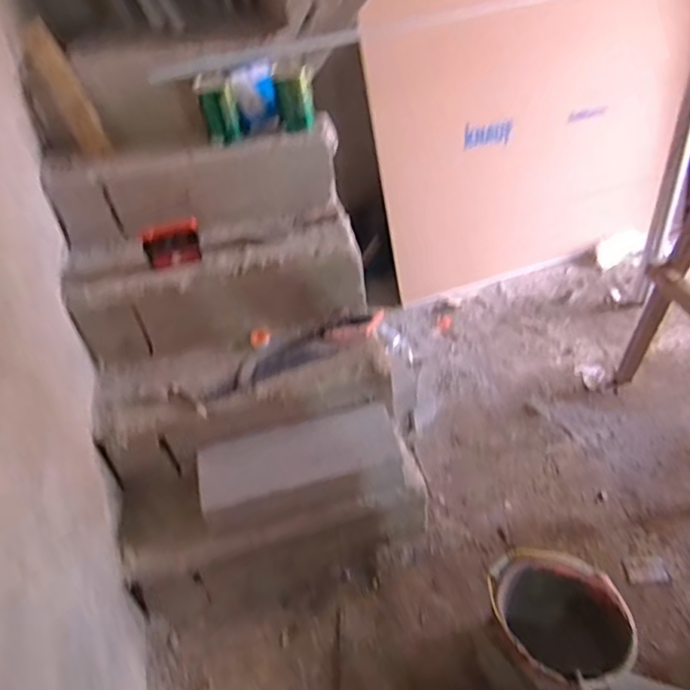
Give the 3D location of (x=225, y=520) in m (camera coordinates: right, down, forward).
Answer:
(-0.282, 0.418, 1.318)

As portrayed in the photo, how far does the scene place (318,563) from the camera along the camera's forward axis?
1.51 m

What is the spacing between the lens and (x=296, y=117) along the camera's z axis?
158.6 centimetres

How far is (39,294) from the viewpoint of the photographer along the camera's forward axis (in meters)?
1.26

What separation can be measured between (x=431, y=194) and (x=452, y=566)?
1.64 meters

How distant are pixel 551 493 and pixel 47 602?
1.32 m

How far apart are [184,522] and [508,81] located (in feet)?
6.82

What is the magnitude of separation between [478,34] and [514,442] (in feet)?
5.18

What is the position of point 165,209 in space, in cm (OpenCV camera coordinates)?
(-49.3, -37.0, 158.9)

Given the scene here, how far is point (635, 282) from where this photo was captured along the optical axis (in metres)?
2.45

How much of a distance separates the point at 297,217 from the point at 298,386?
488mm

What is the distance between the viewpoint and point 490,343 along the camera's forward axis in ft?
7.25

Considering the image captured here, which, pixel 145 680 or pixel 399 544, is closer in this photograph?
pixel 145 680

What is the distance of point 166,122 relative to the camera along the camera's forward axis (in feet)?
5.43

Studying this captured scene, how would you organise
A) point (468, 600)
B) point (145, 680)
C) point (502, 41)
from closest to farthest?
point (145, 680), point (468, 600), point (502, 41)

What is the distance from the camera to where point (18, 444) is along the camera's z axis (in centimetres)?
97.9

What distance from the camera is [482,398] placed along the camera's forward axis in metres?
1.97

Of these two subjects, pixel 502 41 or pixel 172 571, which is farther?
pixel 502 41

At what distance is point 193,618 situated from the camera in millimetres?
1411

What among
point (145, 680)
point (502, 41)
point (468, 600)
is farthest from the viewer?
point (502, 41)

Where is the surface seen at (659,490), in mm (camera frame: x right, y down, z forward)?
(943, 437, 1589)

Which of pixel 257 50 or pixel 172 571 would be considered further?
pixel 257 50

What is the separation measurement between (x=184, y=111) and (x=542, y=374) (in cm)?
147.9
